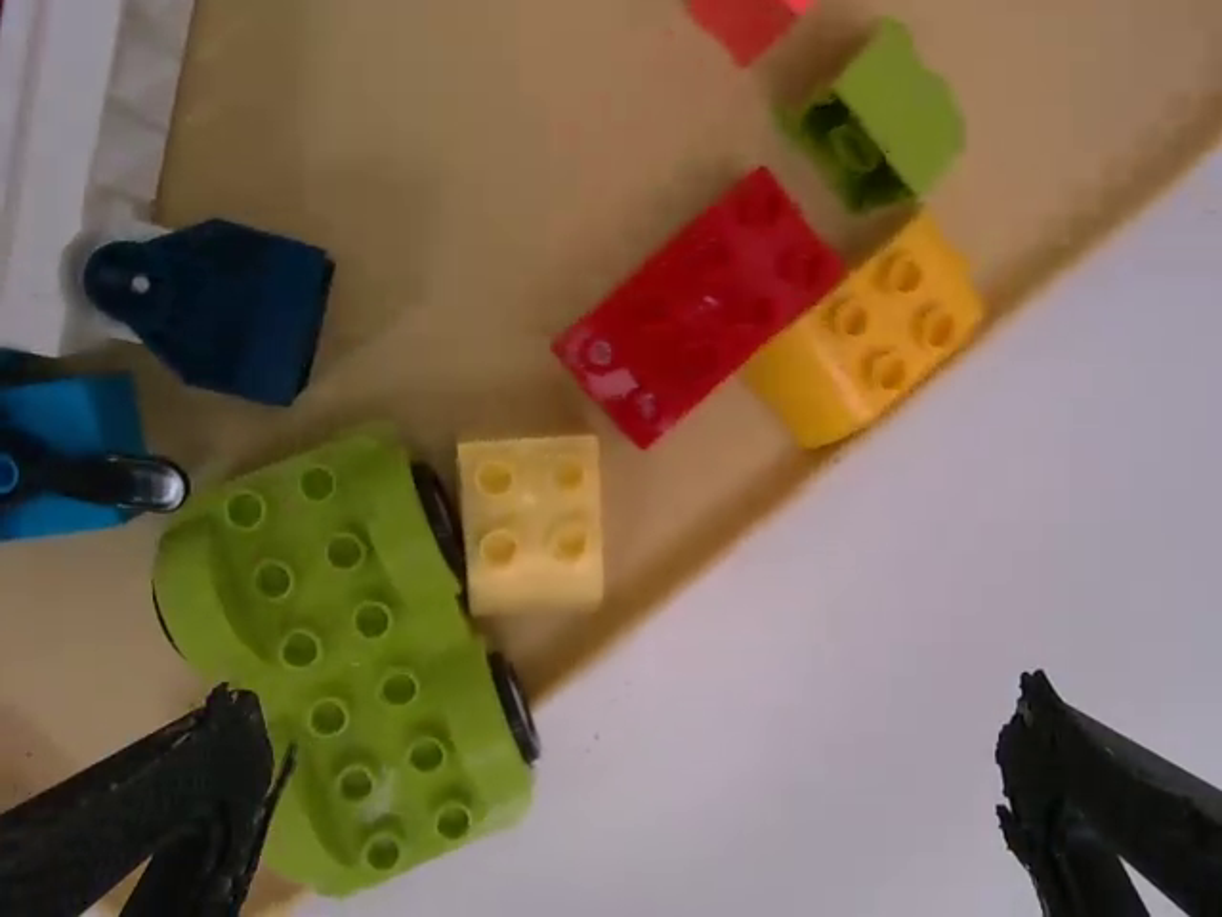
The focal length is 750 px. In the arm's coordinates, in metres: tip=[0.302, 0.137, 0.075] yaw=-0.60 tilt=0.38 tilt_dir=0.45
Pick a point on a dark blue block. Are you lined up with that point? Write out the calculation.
Dark blue block: pixel (222, 297)
Going straight down, the gripper lands at: (560, 565)
Gap right in the picture ≈ -0.066 m
Gap up in the picture ≈ 0.061 m
Picture right, in the arm's axes = (cos(yaw), sin(yaw)) = (cos(-0.60), sin(-0.60)) = (0.825, -0.565)
Picture up, in the arm's axes = (-sin(yaw), cos(yaw)) = (0.565, 0.825)
Move = gap right * picture right + gap up * picture up = -0.066 * (0.825, -0.565) + 0.061 * (0.565, 0.825) = (-0.020, 0.088) m
New position = tip + move = (0.302, 0.137) + (-0.020, 0.088) = (0.282, 0.225) m
Length of the move = sqrt((-0.020)^2 + 0.088^2) = 0.090 m
Lined up (within 0.02 m)? 0.090 >= 0.02, so no
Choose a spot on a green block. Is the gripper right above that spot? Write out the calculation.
Green block: pixel (308, 591)
Going straight down, the gripper lands at: (560, 565)
Gap right in the picture ≈ -0.056 m
Gap up in the picture ≈ -0.002 m
Picture right, in the arm's axes = (cos(yaw), sin(yaw)) = (cos(-0.60), sin(-0.60)) = (0.825, -0.565)
Picture up, in the arm's axes = (-sin(yaw), cos(yaw)) = (0.565, 0.825)
Move = gap right * picture right + gap up * picture up = -0.056 * (0.825, -0.565) + (-0.002) * (0.565, 0.825) = (-0.047, 0.030) m
New position = tip + move = (0.302, 0.137) + (-0.047, 0.030) = (0.255, 0.167) m
Length of the move = sqrt((-0.047)^2 + 0.030^2) = 0.056 m
Lined up (within 0.02 m)? 0.056 >= 0.02, so no
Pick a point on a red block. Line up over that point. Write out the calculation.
Red block: pixel (749, 266)
Going straight down, the gripper lands at: (560, 565)
Gap right in the picture ≈ 0.045 m
Gap up in the picture ≈ 0.069 m
Picture right, in the arm's axes = (cos(yaw), sin(yaw)) = (cos(-0.60), sin(-0.60)) = (0.825, -0.565)
Picture up, in the arm's axes = (-sin(yaw), cos(yaw)) = (0.565, 0.825)
Move = gap right * picture right + gap up * picture up = 0.045 * (0.825, -0.565) + 0.069 * (0.565, 0.825) = (0.076, 0.032) m
New position = tip + move = (0.302, 0.137) + (0.076, 0.032) = (0.378, 0.169) m
Length of the move = sqrt(0.076^2 + 0.032^2) = 0.082 m
Lined up already (within 0.02 m)? 0.082 >= 0.02, so no
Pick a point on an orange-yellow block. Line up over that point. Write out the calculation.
Orange-yellow block: pixel (905, 310)
Going straight down, the gripper lands at: (560, 565)
Gap right in the picture ≈ 0.085 m
Gap up in the picture ≈ 0.060 m
Picture right, in the arm's axes = (cos(yaw), sin(yaw)) = (cos(-0.60), sin(-0.60)) = (0.825, -0.565)
Picture up, in the arm's axes = (-sin(yaw), cos(yaw)) = (0.565, 0.825)
Move = gap right * picture right + gap up * picture up = 0.085 * (0.825, -0.565) + 0.060 * (0.565, 0.825) = (0.104, 0.001) m
New position = tip + move = (0.302, 0.137) + (0.104, 0.001) = (0.406, 0.138) m
Length of the move = sqrt(0.104^2 + 0.001^2) = 0.104 m
Lined up already (within 0.02 m)? 0.104 >= 0.02, so no
